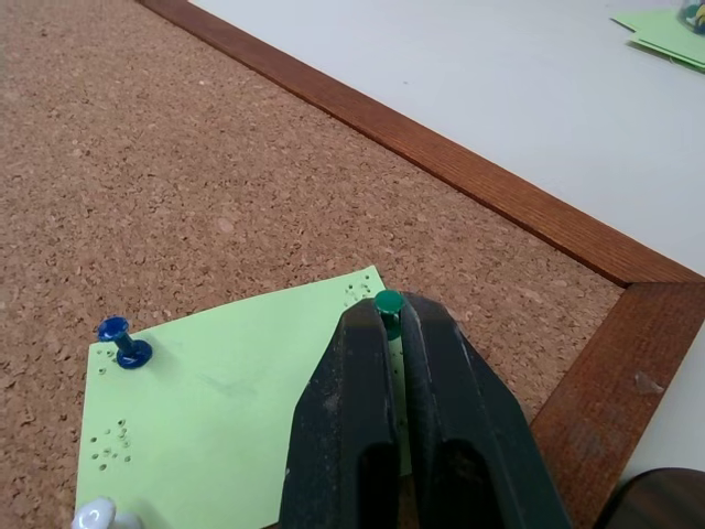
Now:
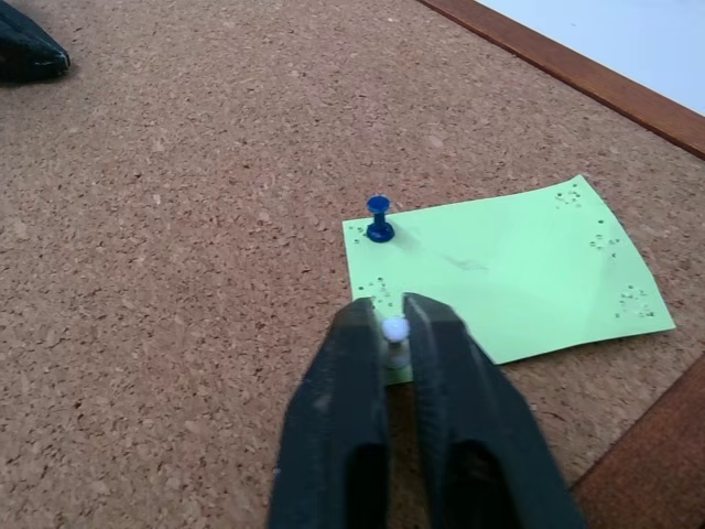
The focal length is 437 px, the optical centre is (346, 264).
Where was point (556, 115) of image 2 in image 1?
[365, 181]
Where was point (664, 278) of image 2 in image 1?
hidden
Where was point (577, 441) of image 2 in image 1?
out of view
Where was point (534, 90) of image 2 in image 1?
[345, 154]
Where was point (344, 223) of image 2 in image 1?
[91, 346]
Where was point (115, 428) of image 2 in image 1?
out of view
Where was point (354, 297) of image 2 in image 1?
[81, 454]
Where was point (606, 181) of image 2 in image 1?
[409, 256]
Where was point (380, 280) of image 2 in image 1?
[121, 424]
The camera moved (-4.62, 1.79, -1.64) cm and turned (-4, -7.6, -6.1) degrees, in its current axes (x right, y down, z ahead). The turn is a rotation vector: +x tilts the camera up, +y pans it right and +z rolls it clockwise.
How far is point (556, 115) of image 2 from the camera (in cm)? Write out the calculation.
Same point in image 1: (365, 181)
Lens distortion: small
Corrected for the turn = (365, 181) rotated by (4, 7.6, 6.1) degrees = (435, 153)
Parallax in x = 435 - 556 = -121 px
Pixels from centre = 435 - 346 = 89 px
Depth = (focal length × move right - pixels from centre × move ahead) / parallax = (437 × (-4.62) - 89 × (-1.64)) / (-121) = (-2018.94 - (-145.96)) / (-121) = -1872.98 / (-121) = 15.5 cm
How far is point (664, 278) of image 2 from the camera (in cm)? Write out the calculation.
Same point in image 1: hidden, so can't triangulate
Depth ≈ 11.2 cm
